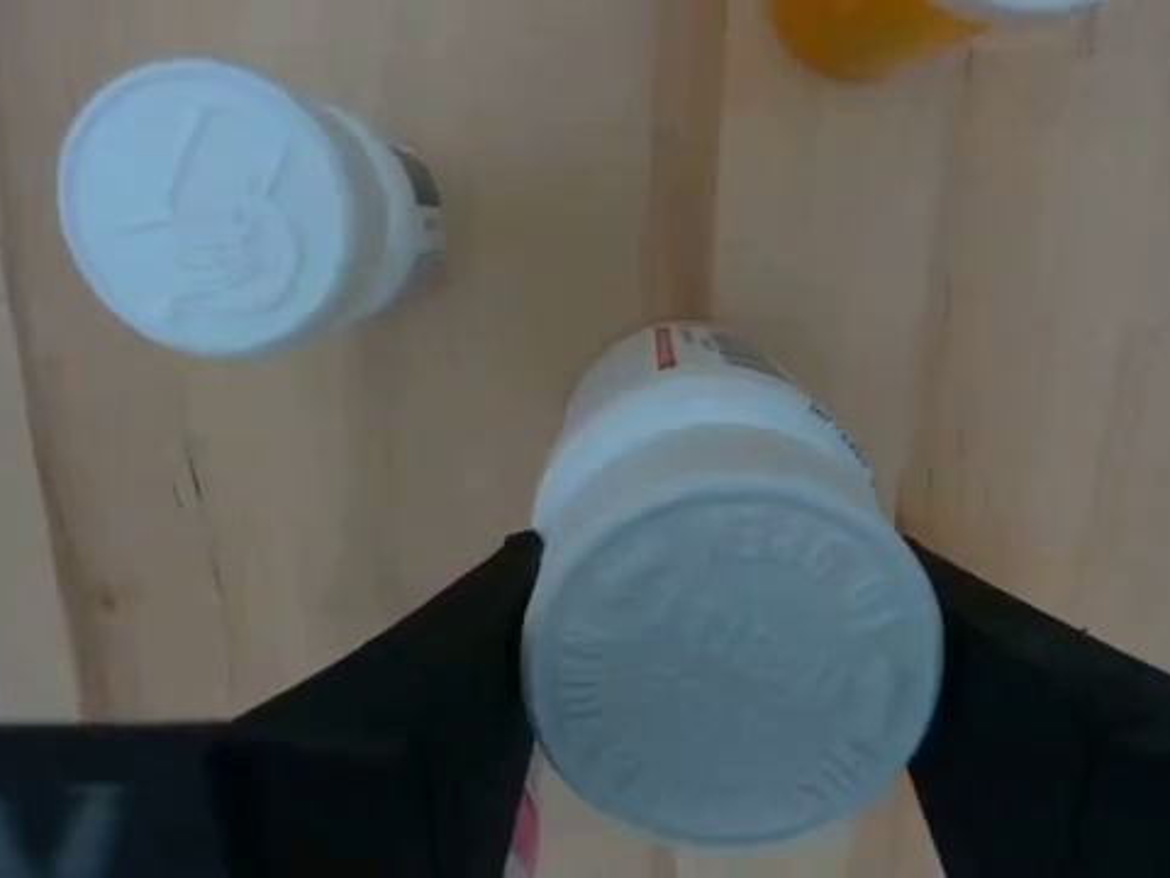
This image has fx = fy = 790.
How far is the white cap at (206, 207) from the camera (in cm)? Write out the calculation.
Real size ~ 3.3 cm
Endpoints: (59, 207), (354, 207)
Size in pixels = 354 - 59 = 295 px
Distance from the camera = focal length * real size / size in pixels = 790 * 3.3 / 295 = 8.8 cm
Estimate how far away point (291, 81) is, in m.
0.15
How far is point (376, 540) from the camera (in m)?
0.17
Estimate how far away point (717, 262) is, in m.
0.17
